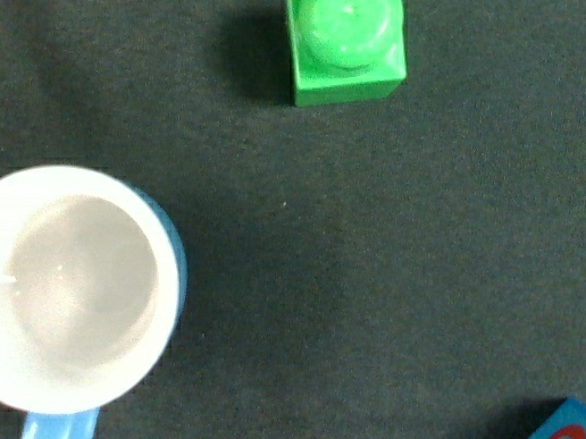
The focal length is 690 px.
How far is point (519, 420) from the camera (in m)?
0.227
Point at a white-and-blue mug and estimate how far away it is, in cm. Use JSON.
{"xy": [55, 286], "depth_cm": 21.3}
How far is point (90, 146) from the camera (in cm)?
22.9
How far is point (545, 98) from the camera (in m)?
0.228
